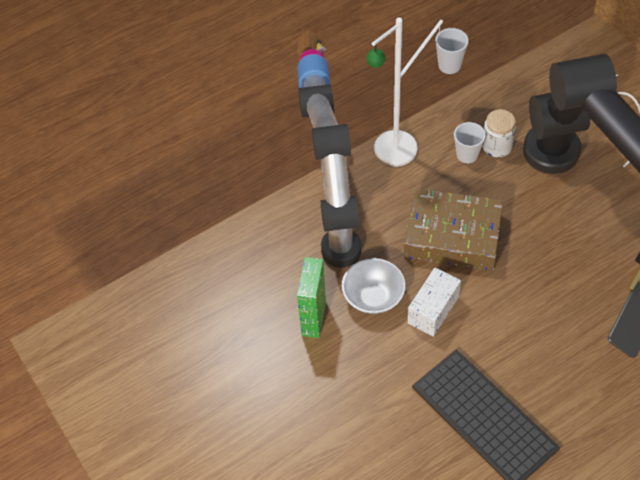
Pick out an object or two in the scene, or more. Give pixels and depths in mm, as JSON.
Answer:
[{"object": "phone", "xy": [628, 326], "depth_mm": 2261}, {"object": "bowl", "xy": [373, 286], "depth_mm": 2529}]

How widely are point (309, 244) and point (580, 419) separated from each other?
0.72 metres

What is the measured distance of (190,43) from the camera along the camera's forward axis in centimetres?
390.0

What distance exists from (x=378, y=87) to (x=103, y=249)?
1056 mm

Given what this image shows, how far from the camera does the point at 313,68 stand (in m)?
2.66

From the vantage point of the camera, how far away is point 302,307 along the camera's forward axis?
2.36 m

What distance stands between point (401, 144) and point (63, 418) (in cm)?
101.8

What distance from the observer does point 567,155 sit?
8.755 ft

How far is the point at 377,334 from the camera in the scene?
2466 millimetres

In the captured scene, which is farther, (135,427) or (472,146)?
(472,146)

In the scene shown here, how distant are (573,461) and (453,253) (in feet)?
1.72

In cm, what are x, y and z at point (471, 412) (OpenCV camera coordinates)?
(31.4, 35.7, 233.9)

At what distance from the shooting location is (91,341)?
2.48m

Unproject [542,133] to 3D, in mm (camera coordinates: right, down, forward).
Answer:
(506, -242, 2567)

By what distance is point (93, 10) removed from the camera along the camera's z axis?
4.00 meters

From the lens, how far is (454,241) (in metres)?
2.52

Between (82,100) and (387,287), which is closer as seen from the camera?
(387,287)

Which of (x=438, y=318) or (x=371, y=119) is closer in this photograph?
(x=438, y=318)
